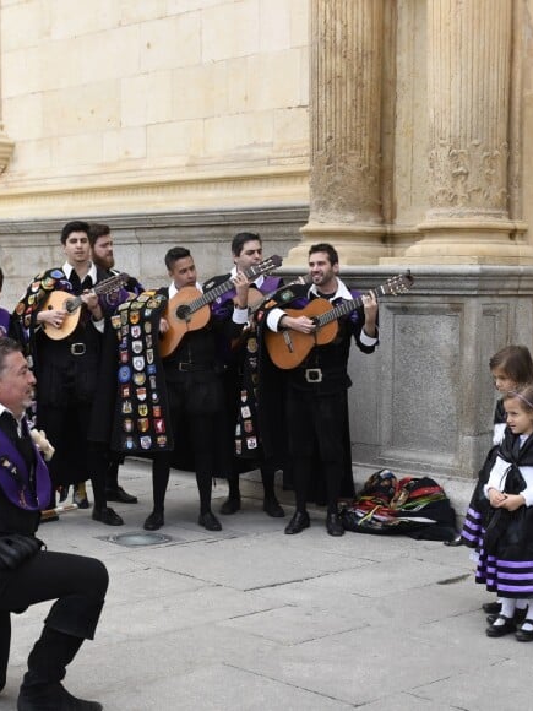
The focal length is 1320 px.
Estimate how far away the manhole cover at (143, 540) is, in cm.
824.2
